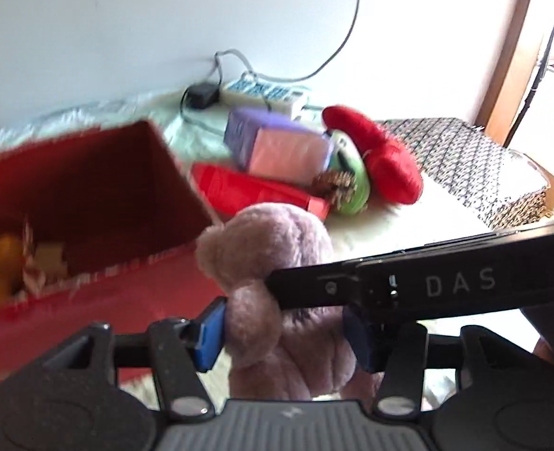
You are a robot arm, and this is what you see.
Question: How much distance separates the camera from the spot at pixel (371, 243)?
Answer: 16.5 in

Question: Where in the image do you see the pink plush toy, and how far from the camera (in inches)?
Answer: (279, 244), 5.5 in

